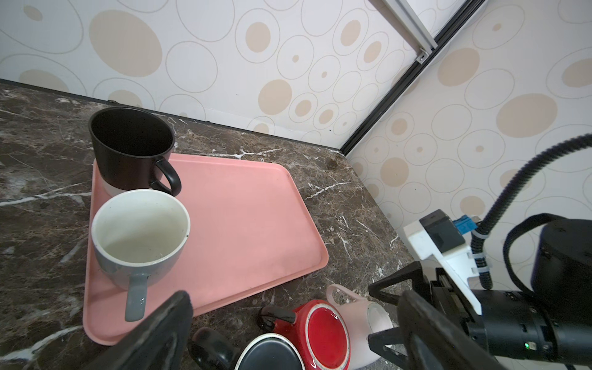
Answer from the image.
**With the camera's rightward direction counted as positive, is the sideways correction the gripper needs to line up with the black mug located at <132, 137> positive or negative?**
negative

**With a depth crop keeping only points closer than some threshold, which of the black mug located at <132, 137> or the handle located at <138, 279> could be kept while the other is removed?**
the handle

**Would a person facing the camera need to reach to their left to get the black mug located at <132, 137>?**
no

